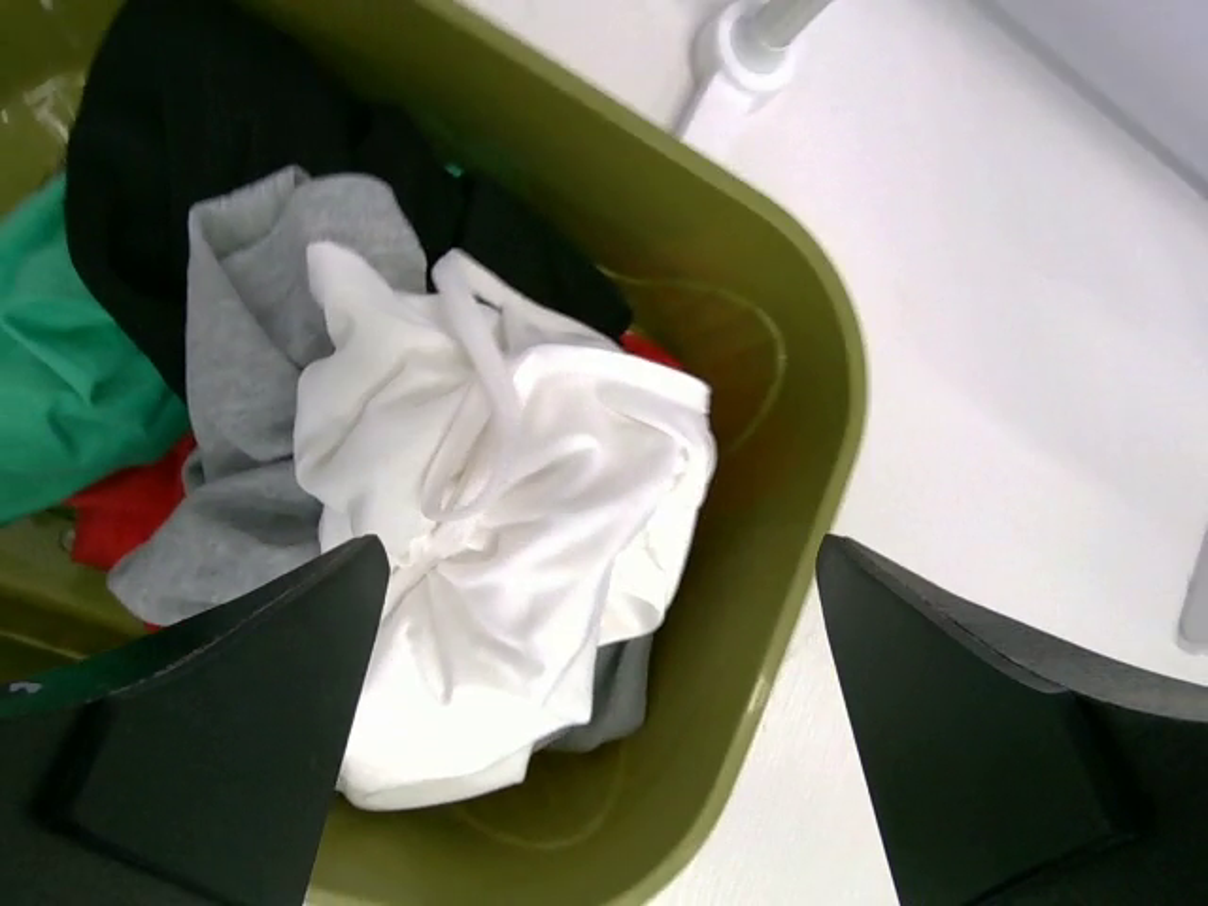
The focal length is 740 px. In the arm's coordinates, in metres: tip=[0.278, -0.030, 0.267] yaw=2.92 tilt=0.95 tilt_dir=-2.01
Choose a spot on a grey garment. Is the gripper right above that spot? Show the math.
Grey garment: pixel (240, 529)
Spot straight below the gripper: (534, 530)
Gap right in the picture ≈ -0.083 m
Gap up in the picture ≈ 0.001 m
Picture right, in the arm's axes = (cos(yaw), sin(yaw)) = (cos(2.92), sin(2.92)) = (-0.976, 0.220)
Picture up, in the arm's axes = (-sin(yaw), cos(yaw)) = (-0.220, -0.976)
Move = gap right × picture right + gap up × picture up = -0.083 × (-0.976, 0.220) + 0.001 × (-0.220, -0.976) = (0.081, -0.019) m
New position = tip + move = (0.278, -0.030) + (0.081, -0.019) = (0.359, -0.049) m
Distance to move = √(0.081² + (-0.019)²) = 0.083 m
Lined up (within 0.02 m)? 0.083 ≥ 0.02, so no
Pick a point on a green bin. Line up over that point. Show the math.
Green bin: pixel (727, 282)
Spot straight below the gripper: (534, 530)
Gap right in the picture ≈ 0.095 m
Gap up in the picture ≈ 0.099 m
Picture right, in the arm's axes = (cos(yaw), sin(yaw)) = (cos(2.92), sin(2.92)) = (-0.976, 0.220)
Picture up, in the arm's axes = (-sin(yaw), cos(yaw)) = (-0.220, -0.976)
Move = gap right × picture right + gap up × picture up = 0.095 × (-0.976, 0.220) + 0.099 × (-0.220, -0.976) = (-0.114, -0.076) m
New position = tip + move = (0.278, -0.030) + (-0.114, -0.076) = (0.164, -0.106) m
Distance to move = √((-0.114)² + (-0.076)²) = 0.137 m
Lined up before the move (within 0.02 m)? 0.137 ≥ 0.02, so no
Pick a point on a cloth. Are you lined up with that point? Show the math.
Cloth: pixel (89, 410)
Spot straight below the gripper: (534, 530)
Gap right in the picture ≈ -0.138 m
Gap up in the picture ≈ 0.039 m
Picture right, in the arm's axes = (cos(yaw), sin(yaw)) = (cos(2.92), sin(2.92)) = (-0.976, 0.220)
Picture up, in the arm's axes = (-sin(yaw), cos(yaw)) = (-0.220, -0.976)
Move = gap right × picture right + gap up × picture up = -0.138 × (-0.976, 0.220) + 0.039 × (-0.220, -0.976) = (0.126, -0.068) m
New position = tip + move = (0.278, -0.030) + (0.126, -0.068) = (0.404, -0.098) m
Distance to move = √(0.126² + (-0.068)²) = 0.143 m
Lined up (within 0.02 m)? 0.143 ≥ 0.02, so no
